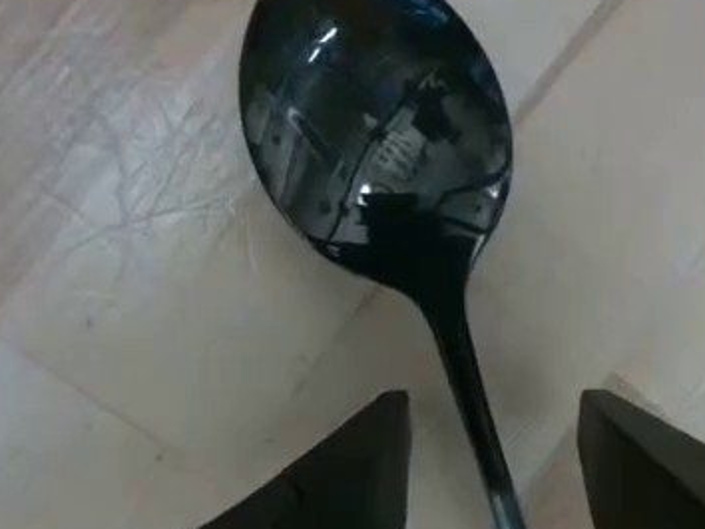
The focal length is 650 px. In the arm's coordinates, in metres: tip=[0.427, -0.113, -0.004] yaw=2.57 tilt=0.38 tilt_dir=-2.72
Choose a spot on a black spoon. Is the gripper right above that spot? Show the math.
Black spoon: at (375, 118)
Going straight down, the gripper lands at: (503, 414)
Offset right in the image ≈ -0.023 m
Offset up in the image ≈ 0.046 m
Image right, in the arm's axes = (cos(yaw), sin(yaw)) = (cos(2.57), sin(2.57)) = (-0.841, 0.541)
Image up, in the arm's axes = (-sin(yaw), cos(yaw)) = (-0.541, -0.841)
Move = offset right × image right + offset up × image up = -0.023 × (-0.841, 0.541) + 0.046 × (-0.541, -0.841) = (-0.006, -0.051) m
New position = tip + move = (0.427, -0.113) + (-0.006, -0.051) = (0.421, -0.164) m
Distance to move = √((-0.006)² + (-0.051)²) = 0.051 m
Lined up (within 0.02 m)? 0.051 ≥ 0.02, so no
